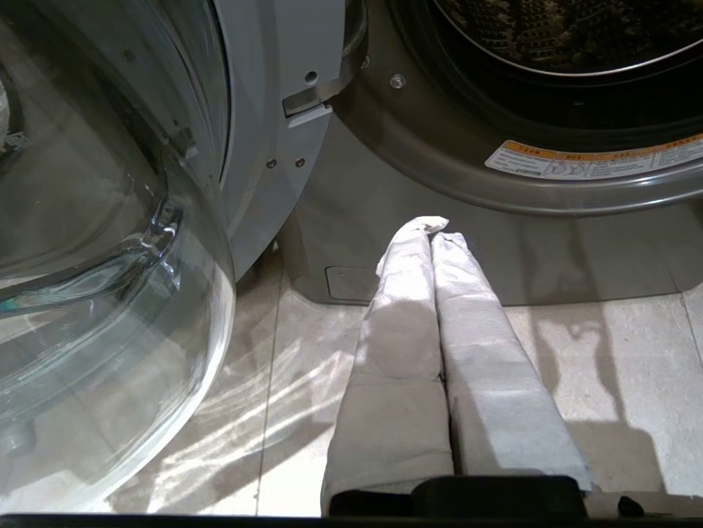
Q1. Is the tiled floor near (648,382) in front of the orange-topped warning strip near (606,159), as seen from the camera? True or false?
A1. false

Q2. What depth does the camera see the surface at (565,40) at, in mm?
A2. 465

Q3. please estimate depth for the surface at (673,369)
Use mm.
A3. 710

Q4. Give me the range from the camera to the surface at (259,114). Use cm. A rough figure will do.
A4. 28

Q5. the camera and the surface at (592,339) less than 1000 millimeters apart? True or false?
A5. true

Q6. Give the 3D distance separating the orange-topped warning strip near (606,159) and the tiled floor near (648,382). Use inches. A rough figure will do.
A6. 16

